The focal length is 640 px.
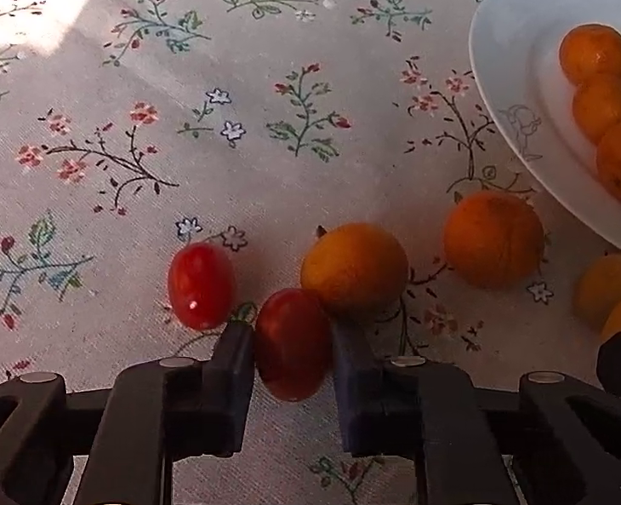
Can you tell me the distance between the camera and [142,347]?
0.178 m

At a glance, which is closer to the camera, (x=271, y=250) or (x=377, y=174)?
(x=271, y=250)

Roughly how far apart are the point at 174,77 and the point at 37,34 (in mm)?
69

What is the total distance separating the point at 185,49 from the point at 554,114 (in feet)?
0.518

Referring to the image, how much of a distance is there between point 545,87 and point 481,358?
136 mm

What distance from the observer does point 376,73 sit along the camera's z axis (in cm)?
26.0

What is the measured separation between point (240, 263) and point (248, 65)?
0.097 meters

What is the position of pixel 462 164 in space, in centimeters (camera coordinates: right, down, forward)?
(5.8, -3.3, 23.6)

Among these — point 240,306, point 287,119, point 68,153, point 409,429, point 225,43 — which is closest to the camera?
point 409,429

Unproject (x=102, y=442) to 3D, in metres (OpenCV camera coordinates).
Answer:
(-0.027, 0.026, 0.079)

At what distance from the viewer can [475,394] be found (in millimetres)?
101

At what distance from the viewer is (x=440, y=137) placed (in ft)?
0.797

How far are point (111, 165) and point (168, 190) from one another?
2.3cm

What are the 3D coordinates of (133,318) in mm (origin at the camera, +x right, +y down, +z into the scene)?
(-52, 20, 183)

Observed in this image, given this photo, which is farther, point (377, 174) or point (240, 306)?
point (377, 174)

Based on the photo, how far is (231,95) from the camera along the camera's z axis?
0.789 ft

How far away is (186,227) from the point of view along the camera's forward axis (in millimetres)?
204

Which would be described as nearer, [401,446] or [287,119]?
[401,446]

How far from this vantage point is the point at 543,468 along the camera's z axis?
8.3 cm

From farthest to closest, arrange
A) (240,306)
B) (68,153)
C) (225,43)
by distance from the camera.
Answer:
(225,43) → (68,153) → (240,306)

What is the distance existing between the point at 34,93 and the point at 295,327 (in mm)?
152

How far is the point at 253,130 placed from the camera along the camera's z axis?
23.1cm

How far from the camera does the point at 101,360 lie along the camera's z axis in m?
0.173
